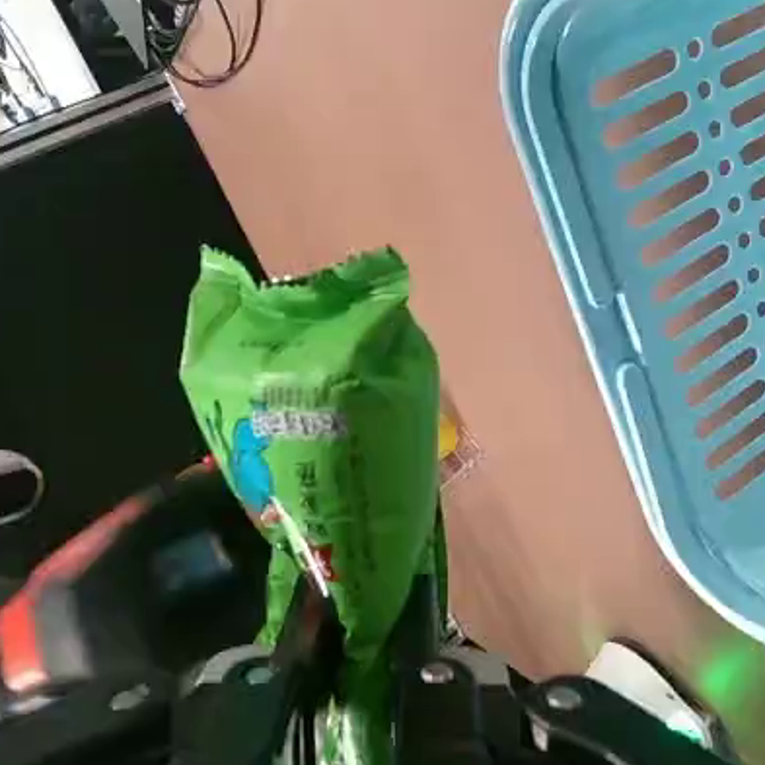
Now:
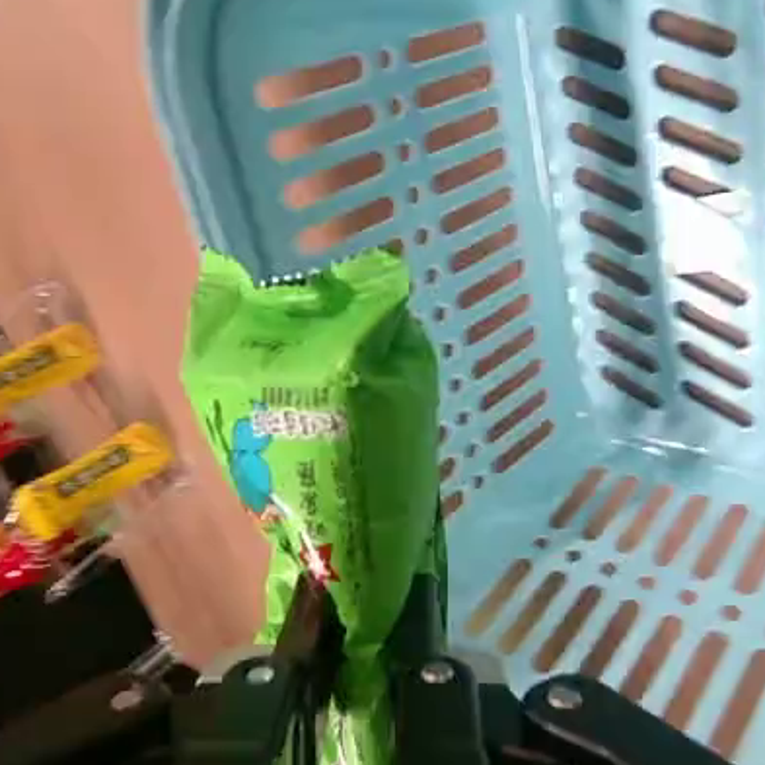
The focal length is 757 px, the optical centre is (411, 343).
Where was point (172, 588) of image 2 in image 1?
[458, 565]
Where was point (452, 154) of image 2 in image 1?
[759, 125]
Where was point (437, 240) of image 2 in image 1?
[748, 206]
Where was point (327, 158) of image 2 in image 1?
[649, 143]
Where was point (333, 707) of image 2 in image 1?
moved
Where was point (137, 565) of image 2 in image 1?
hidden
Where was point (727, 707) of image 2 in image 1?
out of view
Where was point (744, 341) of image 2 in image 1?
out of view
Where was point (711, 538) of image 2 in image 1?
out of view
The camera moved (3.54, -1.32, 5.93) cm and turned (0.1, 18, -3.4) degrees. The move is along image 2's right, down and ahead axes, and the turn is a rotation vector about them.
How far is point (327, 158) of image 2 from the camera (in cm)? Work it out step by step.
Match in image 1: (649, 143)
Lens distortion: small
Without the rotation = (649, 143) rotated by (-0.1, -18, 3.4) degrees = (415, 161)
Shift in x = 415 - 327 = 88 px
Pixels from centre = 415 - 411 = 4 px
Depth = (focal length * move right - pixels from centre * move ahead) / shift = (757 * 3.54 - 4 * 5.93) / 88 = (2679.78 - 23.72) / 88 = 2656.06 / 88 = 30.2 cm
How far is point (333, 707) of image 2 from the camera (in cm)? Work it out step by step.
Match in image 1: it moved, so can't triangulate
Depth ≈ 13.0 cm
